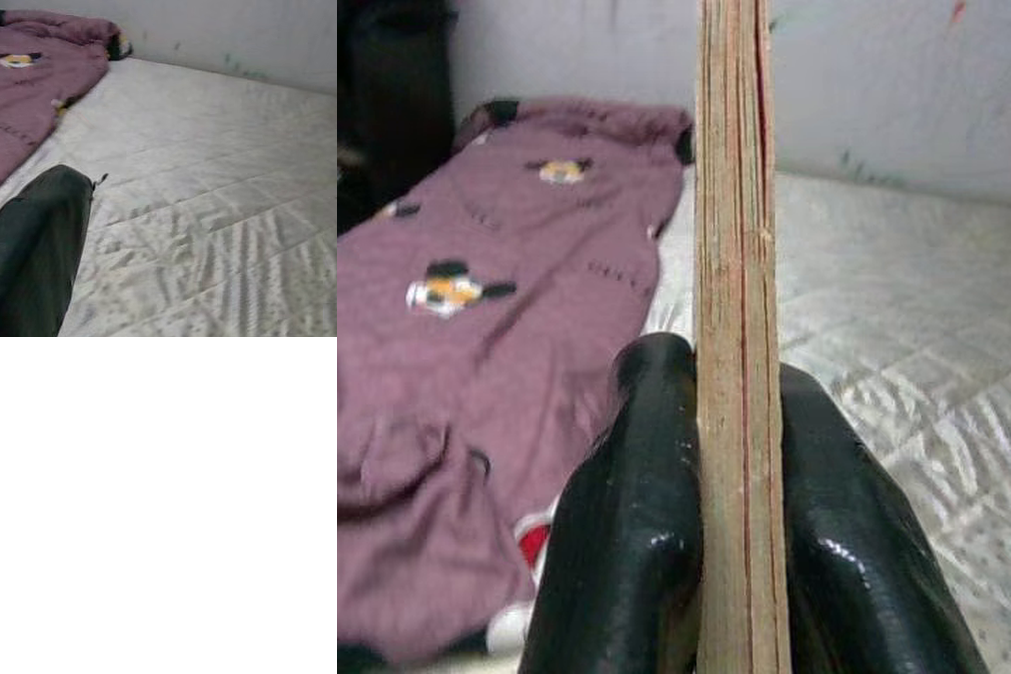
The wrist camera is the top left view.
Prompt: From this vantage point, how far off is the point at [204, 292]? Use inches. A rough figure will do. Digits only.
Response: 22

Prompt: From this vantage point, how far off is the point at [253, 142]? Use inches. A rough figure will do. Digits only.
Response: 37

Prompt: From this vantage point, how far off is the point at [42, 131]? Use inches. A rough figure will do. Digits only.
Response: 33

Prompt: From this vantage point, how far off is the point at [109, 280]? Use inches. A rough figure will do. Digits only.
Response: 22

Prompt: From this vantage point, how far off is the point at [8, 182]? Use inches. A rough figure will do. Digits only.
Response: 28

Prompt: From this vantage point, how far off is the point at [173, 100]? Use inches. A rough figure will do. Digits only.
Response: 43

